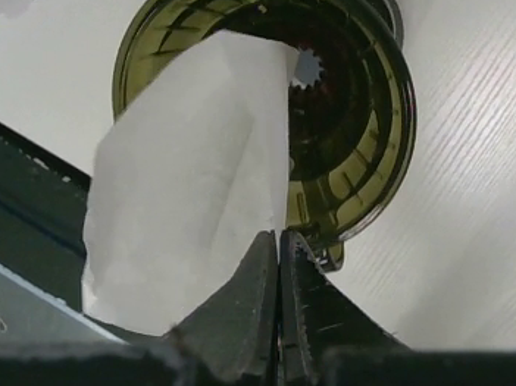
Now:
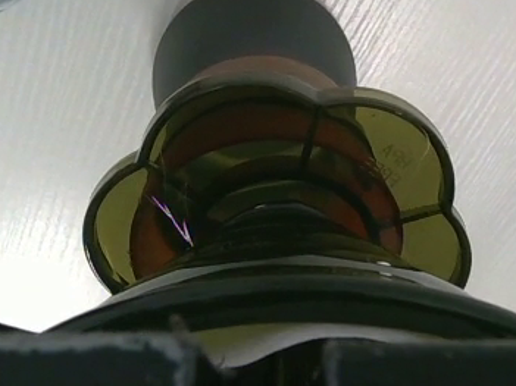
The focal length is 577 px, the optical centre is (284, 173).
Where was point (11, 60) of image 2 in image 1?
hidden
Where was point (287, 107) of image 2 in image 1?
moved
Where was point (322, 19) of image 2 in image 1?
out of view
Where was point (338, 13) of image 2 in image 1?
out of view
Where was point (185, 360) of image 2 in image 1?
on the gripper
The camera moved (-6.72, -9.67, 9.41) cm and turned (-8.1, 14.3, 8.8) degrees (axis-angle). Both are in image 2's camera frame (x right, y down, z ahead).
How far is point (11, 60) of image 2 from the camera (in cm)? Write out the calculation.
Match in image 1: hidden, so can't triangulate
Estimated depth ≈ 25.4 cm
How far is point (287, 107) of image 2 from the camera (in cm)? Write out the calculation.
Match in image 1: it moved, so can't triangulate
Estimated depth ≈ 12.6 cm
